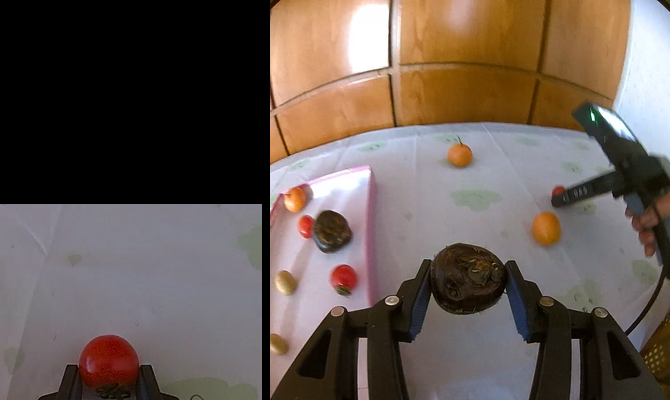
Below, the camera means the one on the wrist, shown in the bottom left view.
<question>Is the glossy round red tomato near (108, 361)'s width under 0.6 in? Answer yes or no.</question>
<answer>No.</answer>
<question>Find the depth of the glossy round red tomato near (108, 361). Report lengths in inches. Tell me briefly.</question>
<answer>Roughly 4.3 in from the viewpoint.</answer>
